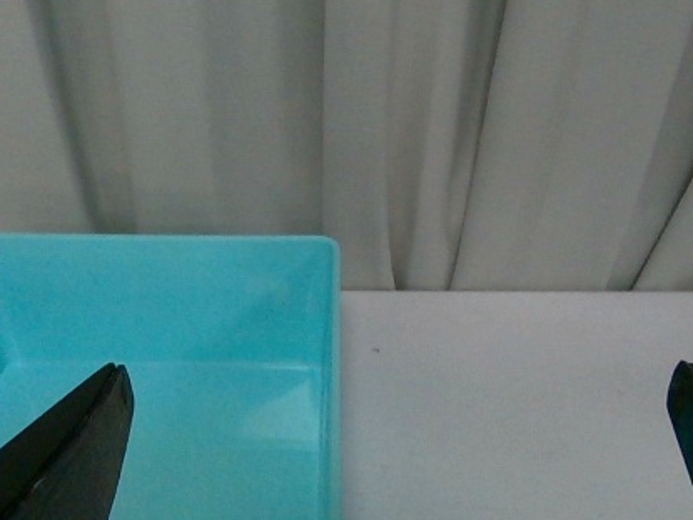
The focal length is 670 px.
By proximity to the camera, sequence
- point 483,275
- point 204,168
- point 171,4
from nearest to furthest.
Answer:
point 171,4 → point 204,168 → point 483,275

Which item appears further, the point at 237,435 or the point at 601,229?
the point at 601,229

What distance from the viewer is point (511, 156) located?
1.543ft

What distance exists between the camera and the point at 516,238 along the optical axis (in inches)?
20.47

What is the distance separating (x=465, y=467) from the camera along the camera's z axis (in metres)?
0.410

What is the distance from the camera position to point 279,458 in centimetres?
40.6

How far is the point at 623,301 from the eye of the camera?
550 mm

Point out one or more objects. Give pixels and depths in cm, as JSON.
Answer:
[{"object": "turquoise plastic bin", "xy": [331, 370], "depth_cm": 33.3}]

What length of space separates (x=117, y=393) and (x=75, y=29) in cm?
39.5

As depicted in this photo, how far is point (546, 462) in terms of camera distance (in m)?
0.416

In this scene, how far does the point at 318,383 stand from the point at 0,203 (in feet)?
0.868

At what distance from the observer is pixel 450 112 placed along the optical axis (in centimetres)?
45.4

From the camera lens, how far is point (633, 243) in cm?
53.5

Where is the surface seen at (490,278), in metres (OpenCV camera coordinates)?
(0.117, 0.015, 0.548)

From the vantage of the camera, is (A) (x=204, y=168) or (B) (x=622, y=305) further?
(B) (x=622, y=305)

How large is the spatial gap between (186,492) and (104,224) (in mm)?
223

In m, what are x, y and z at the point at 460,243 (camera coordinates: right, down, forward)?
(0.089, -0.014, 0.528)

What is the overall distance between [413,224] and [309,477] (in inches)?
8.14
